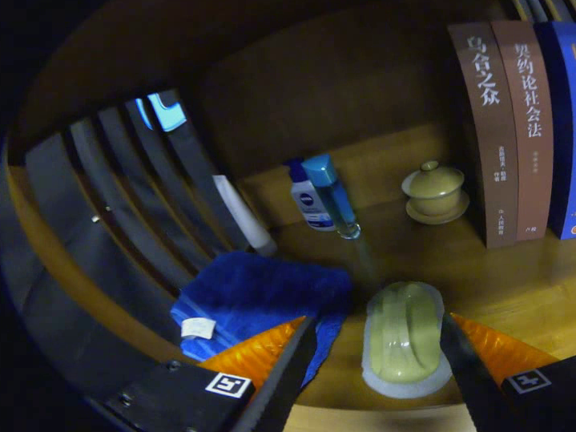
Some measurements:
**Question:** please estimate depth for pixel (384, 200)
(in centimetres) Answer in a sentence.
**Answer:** In camera coordinates, pixel (384, 200) has a depth of 40.6 centimetres.

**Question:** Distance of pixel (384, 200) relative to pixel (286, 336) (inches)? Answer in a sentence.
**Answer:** Going straight from pixel (286, 336) to pixel (384, 200) covers 13.4 inches.

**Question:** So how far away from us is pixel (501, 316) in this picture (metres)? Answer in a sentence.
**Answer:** The camera sees pixel (501, 316) at a depth of 0.154 metres.

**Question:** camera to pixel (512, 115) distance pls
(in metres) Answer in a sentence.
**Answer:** The distance between the lens and pixel (512, 115) is 0.138 metres.

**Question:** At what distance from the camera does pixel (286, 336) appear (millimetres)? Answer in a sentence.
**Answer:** In camera coordinates, pixel (286, 336) has a depth of 123 millimetres.

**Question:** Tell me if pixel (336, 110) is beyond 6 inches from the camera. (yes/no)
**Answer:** yes

